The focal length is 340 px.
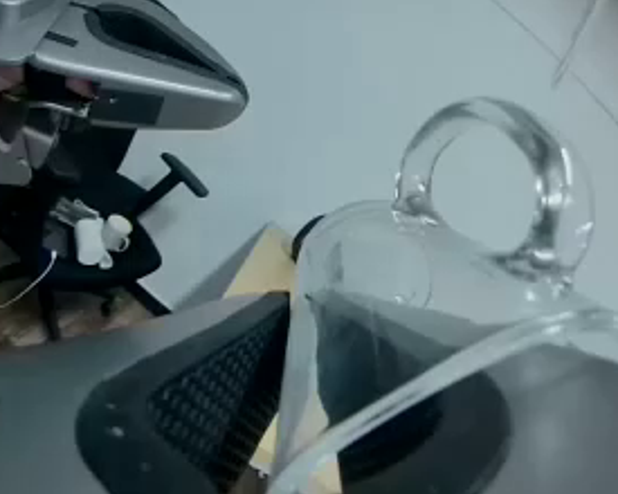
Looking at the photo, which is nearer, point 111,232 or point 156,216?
point 111,232

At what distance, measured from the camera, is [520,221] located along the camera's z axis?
1452 mm

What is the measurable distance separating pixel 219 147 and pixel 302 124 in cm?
37.9

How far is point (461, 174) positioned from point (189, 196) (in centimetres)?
120.7

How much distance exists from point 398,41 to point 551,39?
77.0cm

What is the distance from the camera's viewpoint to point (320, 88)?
131.1 cm

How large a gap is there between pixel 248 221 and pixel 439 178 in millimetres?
852

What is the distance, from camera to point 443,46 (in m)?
1.236

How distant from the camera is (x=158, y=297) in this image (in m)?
1.602

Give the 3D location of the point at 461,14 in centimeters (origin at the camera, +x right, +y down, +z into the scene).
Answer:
(70.6, -97.6, 118.5)

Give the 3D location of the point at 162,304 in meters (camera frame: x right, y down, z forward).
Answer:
(-0.689, 0.299, 1.607)

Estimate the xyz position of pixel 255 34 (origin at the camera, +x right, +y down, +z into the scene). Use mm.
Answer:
(-234, -900, 1246)

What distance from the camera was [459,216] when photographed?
1457 mm

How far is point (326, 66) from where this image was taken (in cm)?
128.2

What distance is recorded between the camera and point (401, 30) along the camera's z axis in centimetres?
122.3

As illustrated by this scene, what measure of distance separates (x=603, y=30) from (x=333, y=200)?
5.331 ft

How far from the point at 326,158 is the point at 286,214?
299mm

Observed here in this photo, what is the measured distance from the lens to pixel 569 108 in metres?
1.288

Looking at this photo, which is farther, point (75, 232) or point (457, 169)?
point (457, 169)

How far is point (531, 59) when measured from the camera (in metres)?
1.229

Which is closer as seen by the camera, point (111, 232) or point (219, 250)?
point (111, 232)
